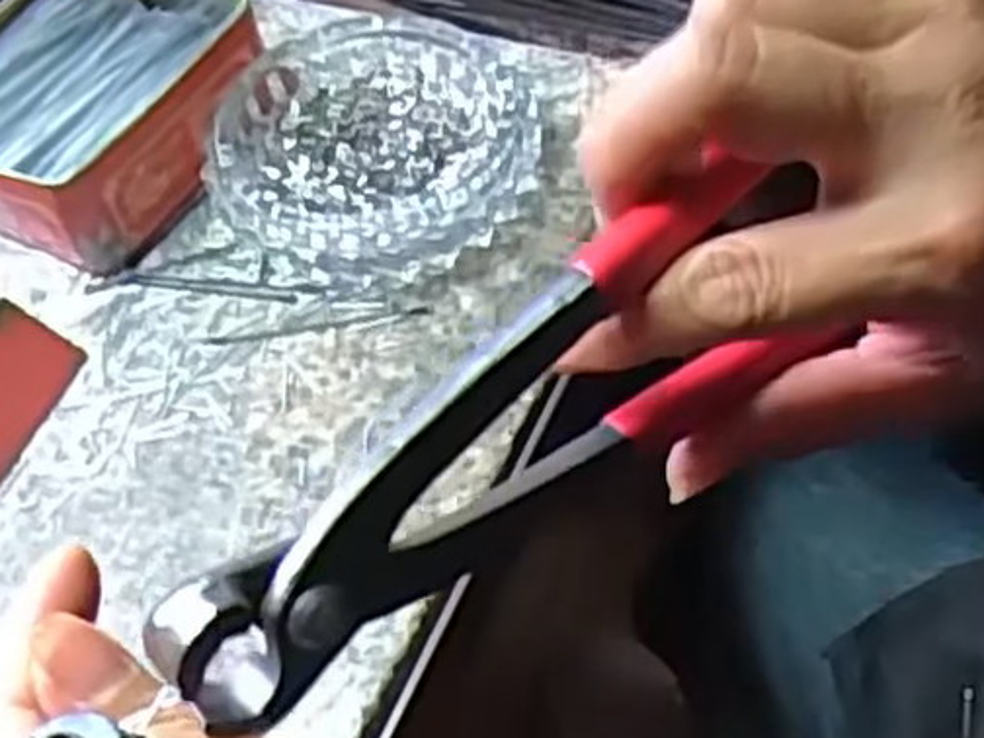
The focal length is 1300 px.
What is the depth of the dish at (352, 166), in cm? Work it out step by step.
Opposite edges: (207, 149), (538, 149)
True size ≈ 12.7 cm
Apparent size = 538 − 207 = 331 px
Distance from the camera = focal length × true size / apparent size = 1300 × 12.7 / 331 = 49.9 cm
